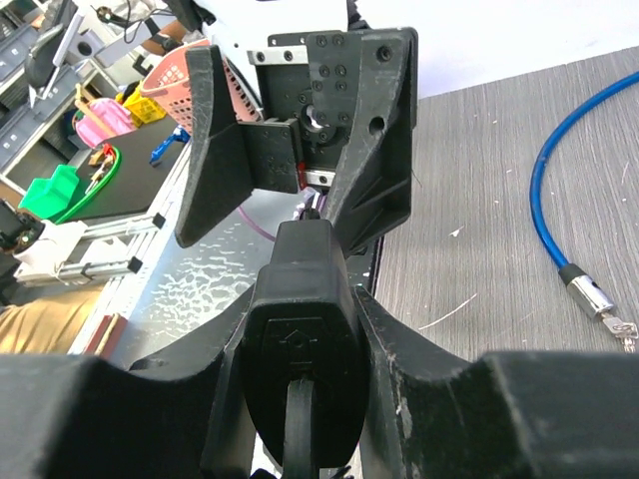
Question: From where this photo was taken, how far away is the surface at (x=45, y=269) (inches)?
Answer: I'd say 35.2 inches.

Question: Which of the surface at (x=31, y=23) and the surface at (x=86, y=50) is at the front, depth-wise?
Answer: The surface at (x=86, y=50), by the look of it.

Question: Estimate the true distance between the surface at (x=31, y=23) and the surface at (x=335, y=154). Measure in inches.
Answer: Roughly 160.0 inches in a straight line.

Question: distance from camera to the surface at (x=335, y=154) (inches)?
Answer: Looks like 10.2 inches.

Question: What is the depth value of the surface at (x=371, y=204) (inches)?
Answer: Roughly 8.5 inches from the viewpoint.

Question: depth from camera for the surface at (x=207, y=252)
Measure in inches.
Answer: Roughly 28.8 inches.

